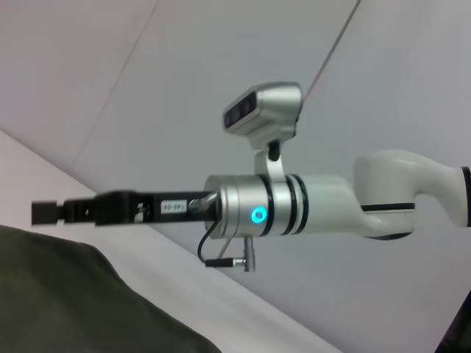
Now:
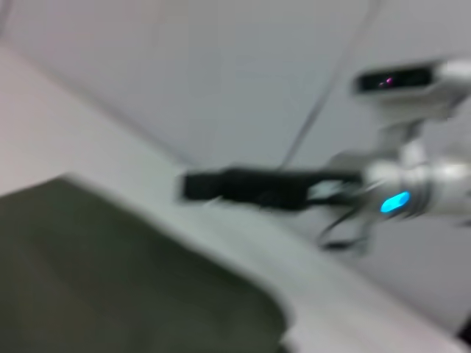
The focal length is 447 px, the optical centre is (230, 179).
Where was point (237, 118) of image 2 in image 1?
[193, 178]
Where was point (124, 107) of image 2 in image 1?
[82, 164]
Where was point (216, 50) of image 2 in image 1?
[175, 113]
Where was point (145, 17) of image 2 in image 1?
[107, 80]
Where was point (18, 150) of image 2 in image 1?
out of view
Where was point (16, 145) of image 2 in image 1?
out of view
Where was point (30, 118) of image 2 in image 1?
out of view
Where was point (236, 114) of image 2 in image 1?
[192, 174]
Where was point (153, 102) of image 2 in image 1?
[111, 160]
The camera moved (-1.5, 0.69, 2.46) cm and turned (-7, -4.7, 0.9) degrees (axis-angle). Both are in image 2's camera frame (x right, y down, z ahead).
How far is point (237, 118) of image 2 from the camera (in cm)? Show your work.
Match in image 1: (193, 178)
Lens distortion: small
With the camera's turn undone = (193, 178) rotated by (7, 4.7, -0.9) degrees = (229, 123)
Parallax in x = 229 - 237 = -8 px, too small to triangulate
Estimated depth ≈ 87.7 cm
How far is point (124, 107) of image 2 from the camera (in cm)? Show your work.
Match in image 1: (82, 164)
Lens distortion: small
With the camera's turn undone = (82, 164) rotated by (7, 4.7, -0.9) degrees = (120, 112)
Parallax in y = 112 - 107 = 5 px, too small to triangulate
Estimated depth ≈ 97.0 cm
